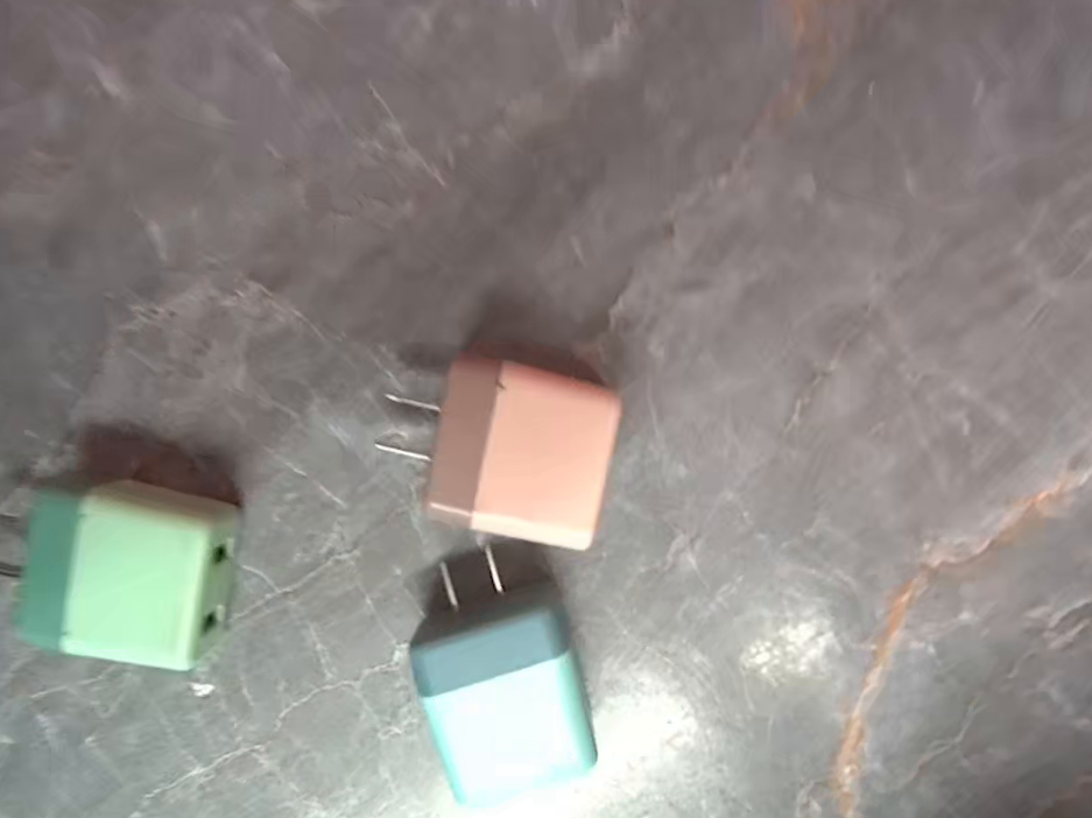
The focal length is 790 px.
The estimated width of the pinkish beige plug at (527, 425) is 4.4 cm.
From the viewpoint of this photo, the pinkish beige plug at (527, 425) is 20.0 cm away.
